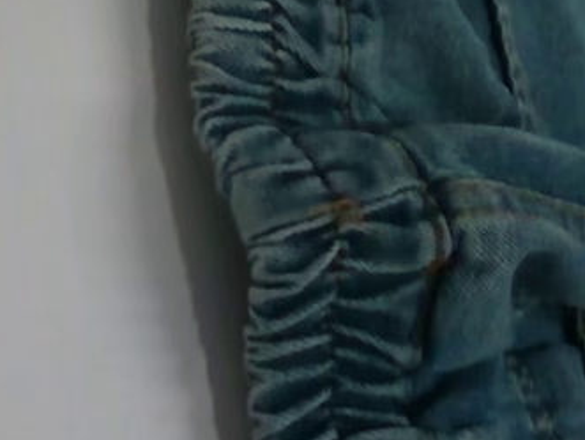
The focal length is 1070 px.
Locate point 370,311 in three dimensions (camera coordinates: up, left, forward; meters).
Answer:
(-0.021, -0.017, 0.246)

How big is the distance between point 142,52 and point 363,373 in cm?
9.1

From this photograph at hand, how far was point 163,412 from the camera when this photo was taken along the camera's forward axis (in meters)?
0.23

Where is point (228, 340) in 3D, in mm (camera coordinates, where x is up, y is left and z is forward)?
(-28, 15, 254)

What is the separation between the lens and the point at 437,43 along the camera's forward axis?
11.67 inches

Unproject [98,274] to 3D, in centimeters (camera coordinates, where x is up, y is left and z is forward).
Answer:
(-1.2, 4.2, 23.0)

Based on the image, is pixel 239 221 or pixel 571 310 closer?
pixel 239 221

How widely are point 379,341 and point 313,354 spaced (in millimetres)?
19

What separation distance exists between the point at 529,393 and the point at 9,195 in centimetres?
16.2

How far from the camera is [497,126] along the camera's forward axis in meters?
0.29

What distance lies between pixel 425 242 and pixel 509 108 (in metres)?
0.07

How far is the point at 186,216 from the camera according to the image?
0.25 metres

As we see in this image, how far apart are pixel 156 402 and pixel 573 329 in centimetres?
15.4

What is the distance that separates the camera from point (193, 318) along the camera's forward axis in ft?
0.81

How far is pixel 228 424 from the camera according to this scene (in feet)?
0.81

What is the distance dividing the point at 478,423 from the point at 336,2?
11.2 centimetres

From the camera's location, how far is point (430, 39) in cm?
29.5

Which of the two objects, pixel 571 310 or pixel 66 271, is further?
pixel 571 310

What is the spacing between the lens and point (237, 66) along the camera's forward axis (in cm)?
25.5

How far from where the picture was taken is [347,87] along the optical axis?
0.898ft
